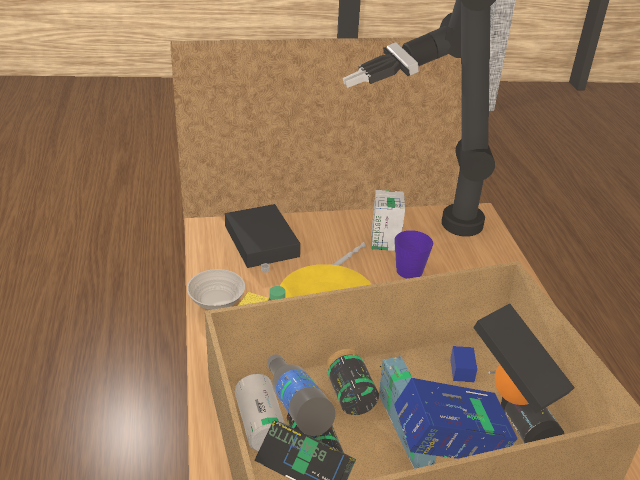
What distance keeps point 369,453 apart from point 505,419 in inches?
9.27

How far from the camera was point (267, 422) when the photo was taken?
3.917 ft

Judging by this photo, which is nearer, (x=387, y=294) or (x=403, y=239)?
(x=387, y=294)

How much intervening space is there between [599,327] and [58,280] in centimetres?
191.4

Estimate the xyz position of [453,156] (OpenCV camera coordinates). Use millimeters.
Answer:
(373, -233, 2066)

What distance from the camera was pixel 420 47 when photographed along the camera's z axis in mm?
1588

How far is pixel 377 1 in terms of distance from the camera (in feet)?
12.97

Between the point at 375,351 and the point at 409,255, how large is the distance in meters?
0.25

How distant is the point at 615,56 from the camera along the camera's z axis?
13.908 ft

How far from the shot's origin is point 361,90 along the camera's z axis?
1904 mm

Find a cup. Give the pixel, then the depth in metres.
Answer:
(412, 260), 1.583 metres

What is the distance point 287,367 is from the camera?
119.3cm

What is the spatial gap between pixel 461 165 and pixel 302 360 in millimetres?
595

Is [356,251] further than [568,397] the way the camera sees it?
Yes

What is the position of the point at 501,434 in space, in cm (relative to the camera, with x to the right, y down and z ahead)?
(27.4, 29.3, 111.4)

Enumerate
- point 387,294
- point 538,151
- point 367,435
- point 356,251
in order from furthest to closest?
1. point 538,151
2. point 356,251
3. point 387,294
4. point 367,435

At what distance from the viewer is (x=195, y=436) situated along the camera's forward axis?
1.25 meters

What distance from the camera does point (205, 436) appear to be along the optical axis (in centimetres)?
125.1
